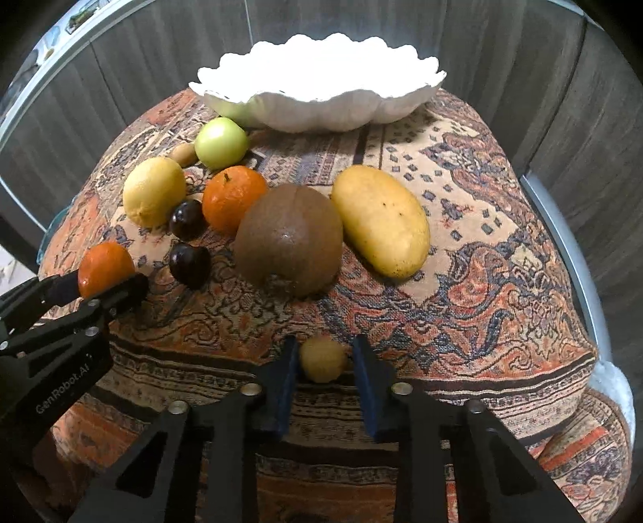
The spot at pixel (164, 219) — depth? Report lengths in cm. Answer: It's roughly 15.5 centimetres from the lens.
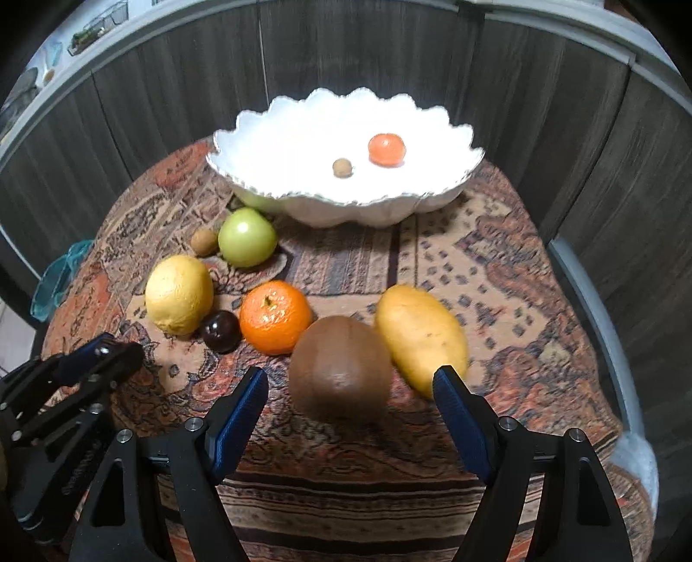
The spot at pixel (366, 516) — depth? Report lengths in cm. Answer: It's roughly 11.5 centimetres from the lens.
